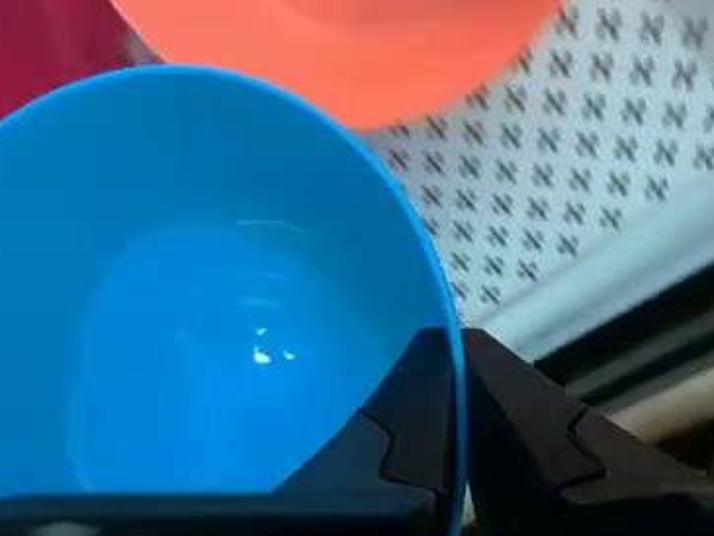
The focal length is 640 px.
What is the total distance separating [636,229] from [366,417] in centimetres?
15.1

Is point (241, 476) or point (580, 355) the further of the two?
point (580, 355)

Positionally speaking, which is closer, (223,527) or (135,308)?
(223,527)

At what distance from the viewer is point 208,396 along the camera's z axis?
15.1cm

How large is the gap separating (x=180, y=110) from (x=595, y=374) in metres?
0.159

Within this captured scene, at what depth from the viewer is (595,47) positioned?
17.1cm

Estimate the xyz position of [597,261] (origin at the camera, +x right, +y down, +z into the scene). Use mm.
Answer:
(79, -2, 202)

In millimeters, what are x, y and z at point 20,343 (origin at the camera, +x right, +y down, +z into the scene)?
(-72, 16, 142)

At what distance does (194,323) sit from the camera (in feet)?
0.497

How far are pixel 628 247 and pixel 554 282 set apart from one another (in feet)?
0.088

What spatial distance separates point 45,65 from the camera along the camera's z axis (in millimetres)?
212

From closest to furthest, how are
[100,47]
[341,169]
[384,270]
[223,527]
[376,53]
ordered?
[223,527] → [341,169] → [384,270] → [376,53] → [100,47]

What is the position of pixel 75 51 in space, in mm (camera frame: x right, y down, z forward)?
(-88, -68, 205)

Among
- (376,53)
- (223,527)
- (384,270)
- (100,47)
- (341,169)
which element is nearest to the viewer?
(223,527)

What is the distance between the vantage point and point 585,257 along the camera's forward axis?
0.667 ft

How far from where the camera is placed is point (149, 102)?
0.384ft

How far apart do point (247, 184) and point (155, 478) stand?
0.069 metres

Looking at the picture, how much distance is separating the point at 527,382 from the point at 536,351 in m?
0.141

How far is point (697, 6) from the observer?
0.158 meters

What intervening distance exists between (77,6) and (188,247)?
0.098m

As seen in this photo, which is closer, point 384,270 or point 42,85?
point 384,270

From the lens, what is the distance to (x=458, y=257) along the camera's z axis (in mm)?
215

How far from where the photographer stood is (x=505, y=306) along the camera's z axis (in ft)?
0.722
